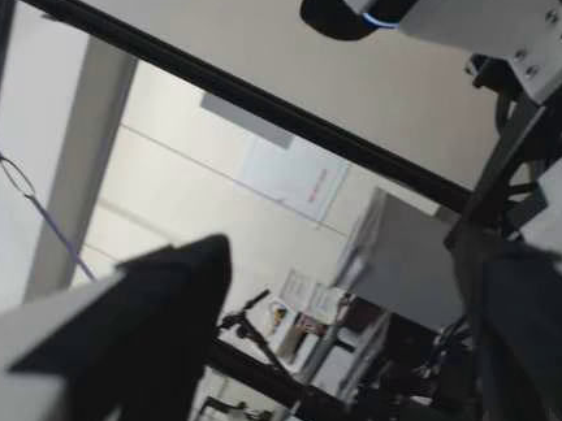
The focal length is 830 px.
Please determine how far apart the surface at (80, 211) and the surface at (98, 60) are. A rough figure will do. Best guess: 0.8 meters.
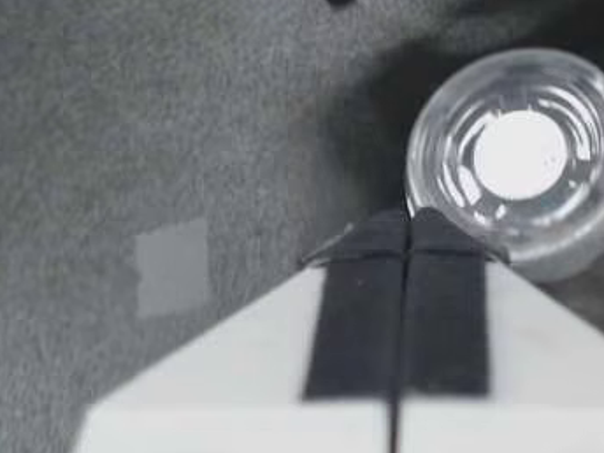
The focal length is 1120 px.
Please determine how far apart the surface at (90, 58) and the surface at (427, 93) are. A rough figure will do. Best guess: 0.1 meters.
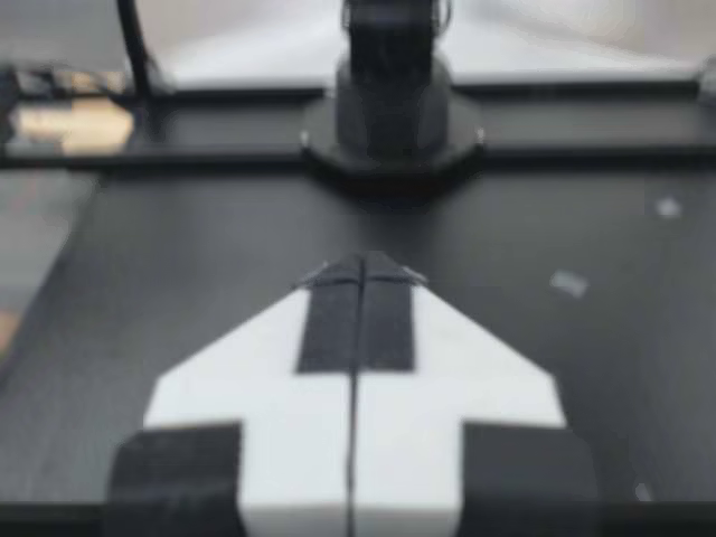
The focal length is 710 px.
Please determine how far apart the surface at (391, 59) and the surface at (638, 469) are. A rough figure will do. Best guess: 0.4 meters.
